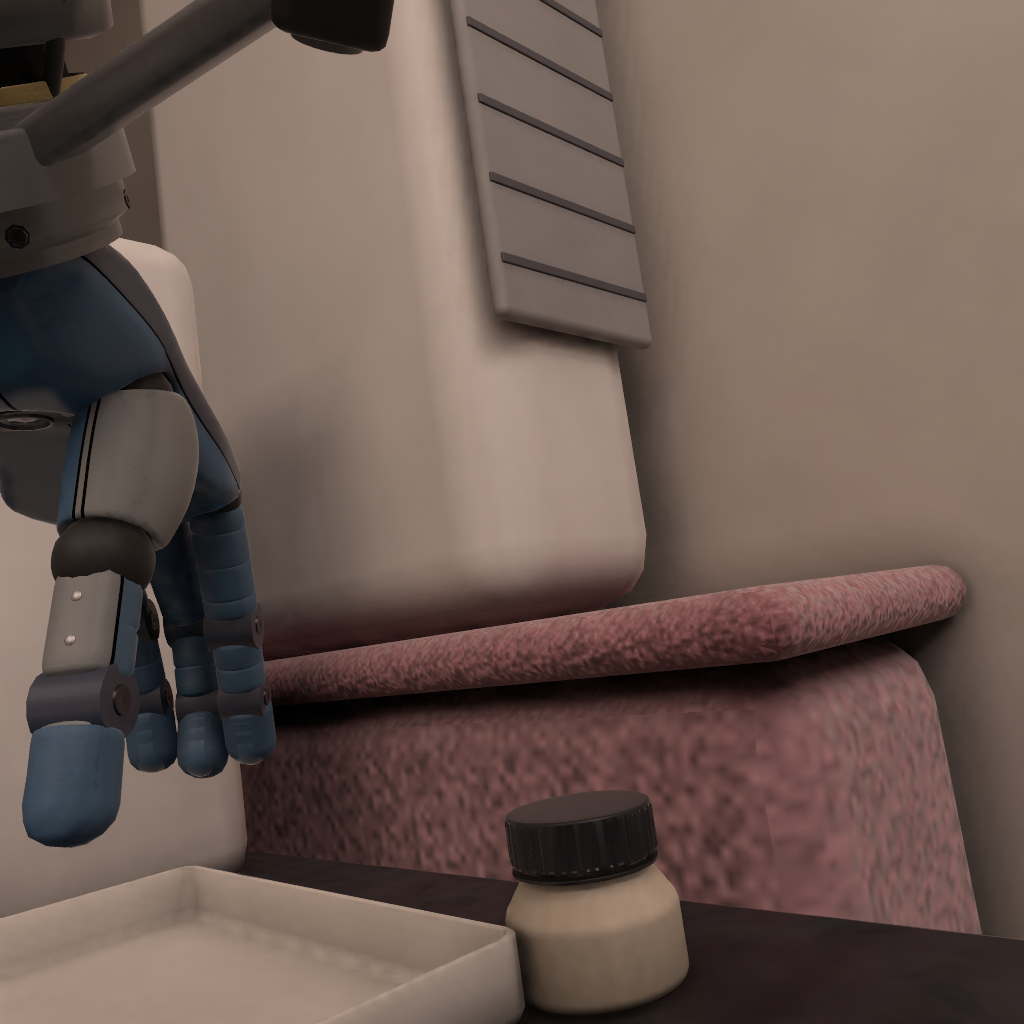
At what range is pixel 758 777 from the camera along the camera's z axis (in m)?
0.49

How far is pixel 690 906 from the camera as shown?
417 millimetres

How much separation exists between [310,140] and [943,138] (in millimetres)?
515

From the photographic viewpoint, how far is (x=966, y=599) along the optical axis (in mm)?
659

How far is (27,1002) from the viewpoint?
405 mm

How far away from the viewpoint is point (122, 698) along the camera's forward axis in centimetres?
17.0

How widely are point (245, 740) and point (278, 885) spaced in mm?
225

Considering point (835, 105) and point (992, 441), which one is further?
point (835, 105)

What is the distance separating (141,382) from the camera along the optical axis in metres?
0.19

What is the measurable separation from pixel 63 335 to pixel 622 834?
24.6 centimetres

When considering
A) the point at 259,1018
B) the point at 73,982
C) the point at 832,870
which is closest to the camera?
the point at 259,1018

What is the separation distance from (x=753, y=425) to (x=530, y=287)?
232 millimetres

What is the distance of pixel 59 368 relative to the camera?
7.03 inches

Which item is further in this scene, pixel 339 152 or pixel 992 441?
pixel 339 152

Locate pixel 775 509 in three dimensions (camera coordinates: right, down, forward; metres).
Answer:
(0.219, -0.002, 0.761)

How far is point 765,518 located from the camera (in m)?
0.77

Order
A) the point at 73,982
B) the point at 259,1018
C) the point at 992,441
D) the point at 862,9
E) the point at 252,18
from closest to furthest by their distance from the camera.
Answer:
the point at 252,18 < the point at 259,1018 < the point at 73,982 < the point at 992,441 < the point at 862,9

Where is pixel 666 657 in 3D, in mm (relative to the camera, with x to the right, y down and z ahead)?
(86, 81, 507)

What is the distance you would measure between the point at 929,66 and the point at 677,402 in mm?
318

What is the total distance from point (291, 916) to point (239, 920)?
5.6cm

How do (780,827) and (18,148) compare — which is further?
(780,827)

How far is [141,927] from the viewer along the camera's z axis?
495mm

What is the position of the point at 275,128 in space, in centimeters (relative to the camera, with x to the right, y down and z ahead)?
(-21.9, -35.5, 84.6)
